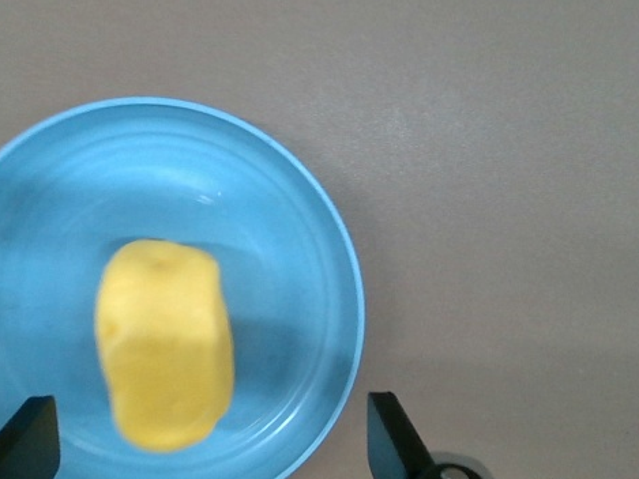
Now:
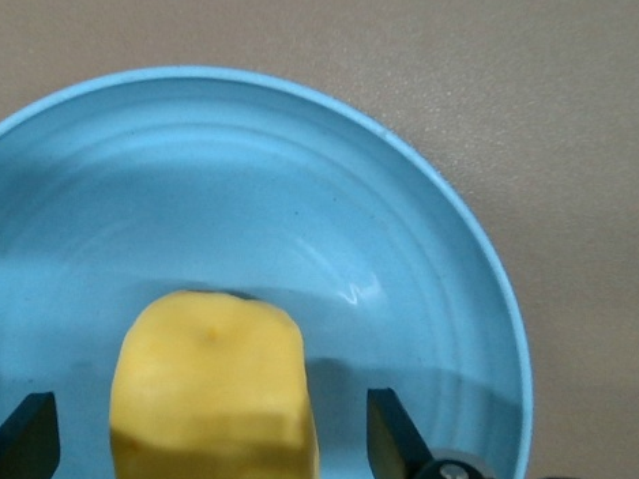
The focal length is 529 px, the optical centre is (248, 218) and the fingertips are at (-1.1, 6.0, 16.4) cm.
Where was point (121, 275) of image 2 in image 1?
[104, 235]
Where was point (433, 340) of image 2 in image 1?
[310, 278]
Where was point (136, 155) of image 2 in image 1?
[113, 153]
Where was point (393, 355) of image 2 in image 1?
[284, 289]
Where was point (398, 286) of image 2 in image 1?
[288, 241]
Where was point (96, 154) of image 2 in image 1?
[86, 153]
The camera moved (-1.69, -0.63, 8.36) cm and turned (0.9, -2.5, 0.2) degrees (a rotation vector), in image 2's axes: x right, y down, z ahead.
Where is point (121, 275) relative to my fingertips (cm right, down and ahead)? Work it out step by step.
Match in image 1: (104, 235)
Lens distortion: small
With the camera's turn undone = (104, 235) rotated by (-0.9, 2.5, -0.2) degrees = (129, 244)
Parallax in y = 244 - 275 = -31 px
Pixels from centre = 244 - 218 = 26 px
Depth = (focal length * move down - pixels from centre * move ahead) / parallax = (529 * (-0.63) - 26 * 8.36) / (-31) = (-333.27 - 217.36) / (-31) = -550.63 / (-31) = 17.8 cm
Right of the camera = (x - centre x) * depth / focal length = (121 - 248) * 17.8 / 529 = -4.3 cm
Down from the camera = (y - centre y) * depth / focal length = (275 - 218) * 17.8 / 529 = 1.9 cm
From the fingertips = (right, down, depth) - fingertips = (-4.3, 1.9, 17.8) - (-1.1, 6.0, 16.4) = (-3.2, -4.1, 1.4) cm
Between the fingers? no
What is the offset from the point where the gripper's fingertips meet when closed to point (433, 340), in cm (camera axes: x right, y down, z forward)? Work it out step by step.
Match in image 1: (310, 278)
Lens distortion: small
With the camera's turn undone = (310, 278) rotated by (-0.9, 2.5, -0.2) degrees = (334, 287)
Parallax in x = 334 - 433 = -99 px
Pixels from centre = 334 - 248 = 86 px
Depth = (focal length * move right - pixels from centre * move ahead) / parallax = (529 * (-1.69) - 86 * 8.36) / (-99) = (-894.01 - 718.96) / (-99) = -1612.97 / (-99) = 16.3 cm
Right of the camera = (x - centre x) * depth / focal length = (433 - 248) * 16.3 / 529 = 5.7 cm
Down from the camera = (y - centre y) * depth / focal length = (340 - 218) * 16.3 / 529 = 3.8 cm
From the fingertips = (right, down, depth) - fingertips = (5.7, 3.8, 16.3) - (-1.1, 6.0, 16.4) = (6.8, -2.2, -0.1) cm
Between the fingers? no
